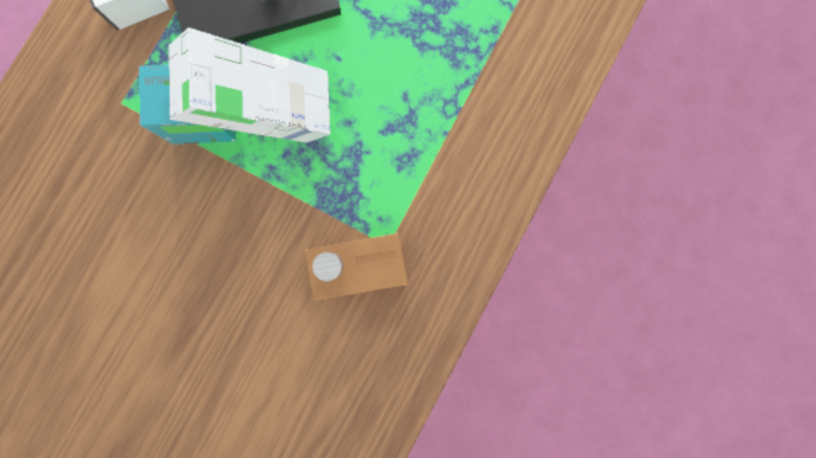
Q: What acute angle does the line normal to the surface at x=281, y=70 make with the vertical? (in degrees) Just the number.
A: 44
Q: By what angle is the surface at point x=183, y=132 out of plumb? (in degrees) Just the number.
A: 0
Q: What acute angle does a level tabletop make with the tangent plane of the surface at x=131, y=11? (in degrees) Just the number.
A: 90
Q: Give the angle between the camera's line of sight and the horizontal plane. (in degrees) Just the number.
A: 84
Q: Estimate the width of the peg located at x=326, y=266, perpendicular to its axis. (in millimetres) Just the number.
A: 26
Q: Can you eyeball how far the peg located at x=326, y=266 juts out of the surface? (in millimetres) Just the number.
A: 41
